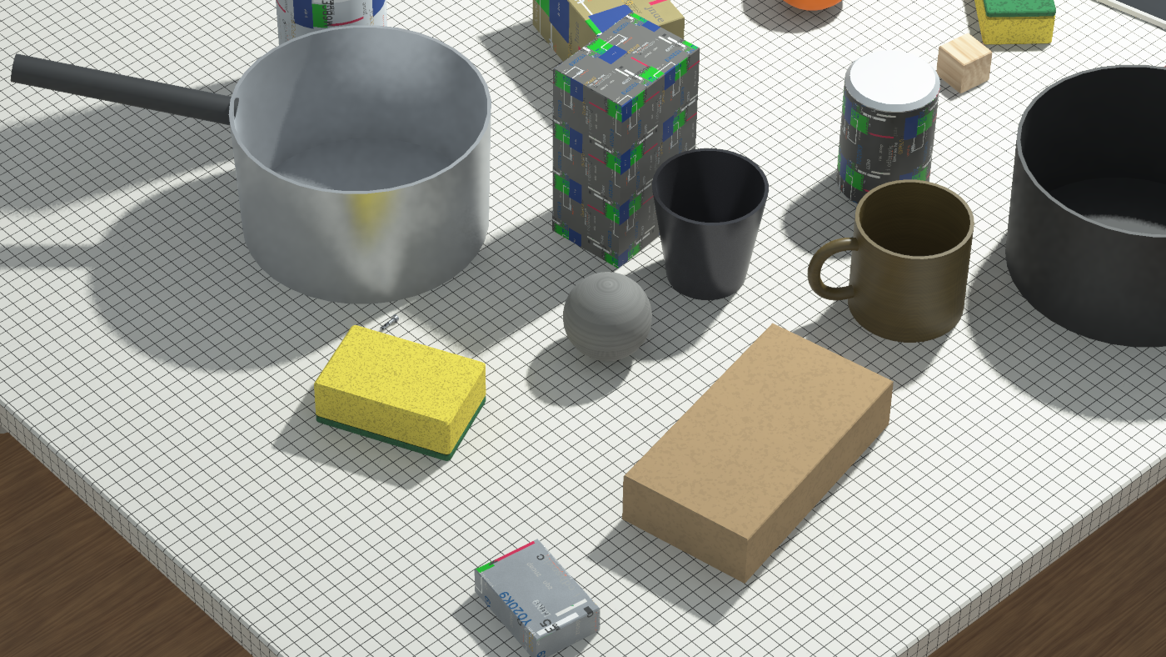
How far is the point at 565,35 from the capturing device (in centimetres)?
266.6

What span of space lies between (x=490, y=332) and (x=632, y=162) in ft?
0.550

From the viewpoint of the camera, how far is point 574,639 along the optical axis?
7.314 ft

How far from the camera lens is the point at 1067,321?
245.8 cm

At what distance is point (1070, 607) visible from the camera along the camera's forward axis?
3312 millimetres

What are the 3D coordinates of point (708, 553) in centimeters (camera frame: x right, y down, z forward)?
(8.8, 15.8, 227.9)

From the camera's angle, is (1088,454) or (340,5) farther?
(340,5)

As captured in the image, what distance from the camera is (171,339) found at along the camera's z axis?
2447 mm

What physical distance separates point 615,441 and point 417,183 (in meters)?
0.242

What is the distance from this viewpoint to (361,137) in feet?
8.565

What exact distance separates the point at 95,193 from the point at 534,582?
0.556 metres

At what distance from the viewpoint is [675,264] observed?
2.465m

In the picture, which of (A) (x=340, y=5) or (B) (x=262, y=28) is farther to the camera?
(B) (x=262, y=28)

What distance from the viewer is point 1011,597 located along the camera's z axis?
3.321 meters

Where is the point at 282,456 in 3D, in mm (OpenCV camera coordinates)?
(-219, 93, 2360)

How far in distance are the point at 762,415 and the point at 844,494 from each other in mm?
83

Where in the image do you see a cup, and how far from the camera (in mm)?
(709, 219), 2510 mm

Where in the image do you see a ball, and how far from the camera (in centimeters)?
(607, 316), 238.8 centimeters

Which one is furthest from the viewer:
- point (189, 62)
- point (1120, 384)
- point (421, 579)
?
point (189, 62)
